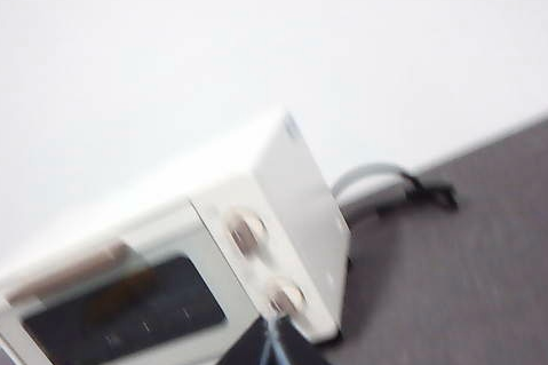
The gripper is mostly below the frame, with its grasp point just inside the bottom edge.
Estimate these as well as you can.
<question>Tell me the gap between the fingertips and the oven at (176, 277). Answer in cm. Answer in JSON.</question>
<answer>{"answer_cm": 38.3}</answer>
